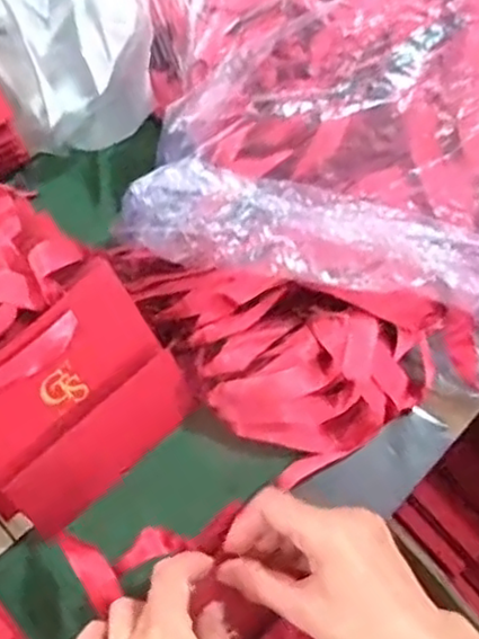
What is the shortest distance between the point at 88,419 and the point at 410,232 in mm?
235

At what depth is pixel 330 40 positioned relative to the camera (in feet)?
1.641

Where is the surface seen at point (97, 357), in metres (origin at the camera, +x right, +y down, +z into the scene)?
(-0.091, 0.025, 0.459)

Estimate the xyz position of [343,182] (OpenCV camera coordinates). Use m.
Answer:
(0.068, -0.090, 0.516)

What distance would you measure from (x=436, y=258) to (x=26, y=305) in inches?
10.09

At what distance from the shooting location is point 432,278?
19.10 inches

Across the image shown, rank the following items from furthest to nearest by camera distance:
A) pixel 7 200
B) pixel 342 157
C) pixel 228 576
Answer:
pixel 342 157 → pixel 7 200 → pixel 228 576

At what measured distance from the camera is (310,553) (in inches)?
15.32

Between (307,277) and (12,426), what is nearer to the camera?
(12,426)

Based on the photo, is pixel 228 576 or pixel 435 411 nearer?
pixel 228 576

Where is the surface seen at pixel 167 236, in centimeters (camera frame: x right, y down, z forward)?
(-5.0, -5.4, 49.6)

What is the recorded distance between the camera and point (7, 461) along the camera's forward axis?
435mm

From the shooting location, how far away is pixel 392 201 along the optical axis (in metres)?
0.523

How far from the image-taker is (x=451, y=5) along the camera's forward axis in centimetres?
52.0

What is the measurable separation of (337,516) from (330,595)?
0.042 meters

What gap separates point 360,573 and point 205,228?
0.236m

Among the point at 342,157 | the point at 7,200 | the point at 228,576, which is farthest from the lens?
the point at 342,157

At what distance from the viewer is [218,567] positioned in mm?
425

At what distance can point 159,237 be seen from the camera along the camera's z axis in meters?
0.500

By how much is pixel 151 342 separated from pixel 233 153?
0.454 ft

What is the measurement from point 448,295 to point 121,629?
0.289 m

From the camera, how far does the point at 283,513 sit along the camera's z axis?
0.399 m
